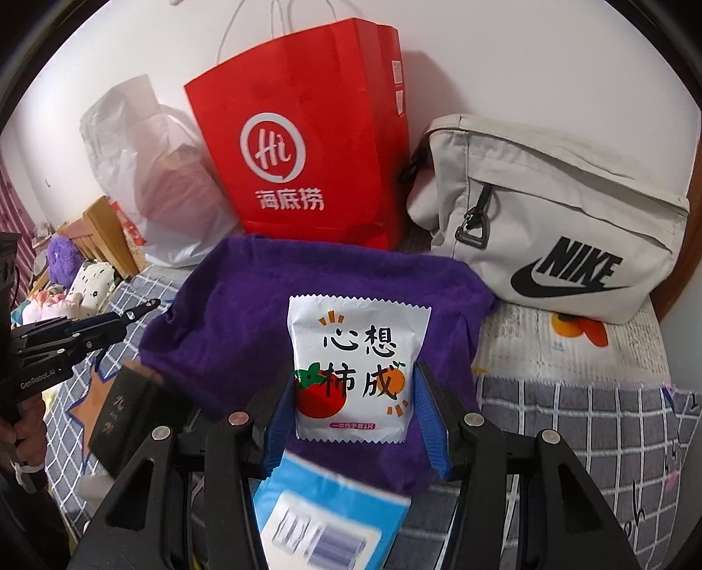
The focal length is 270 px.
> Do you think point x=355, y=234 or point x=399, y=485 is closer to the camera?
Point x=399, y=485.
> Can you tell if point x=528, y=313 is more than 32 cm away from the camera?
No.
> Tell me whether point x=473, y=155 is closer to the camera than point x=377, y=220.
Yes.
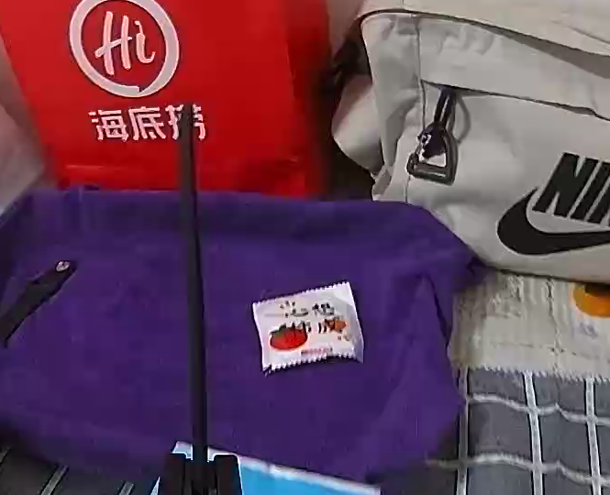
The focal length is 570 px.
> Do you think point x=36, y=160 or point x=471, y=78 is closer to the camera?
Point x=471, y=78.
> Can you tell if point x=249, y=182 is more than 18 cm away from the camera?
Yes.
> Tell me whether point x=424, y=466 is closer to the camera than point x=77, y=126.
Yes.
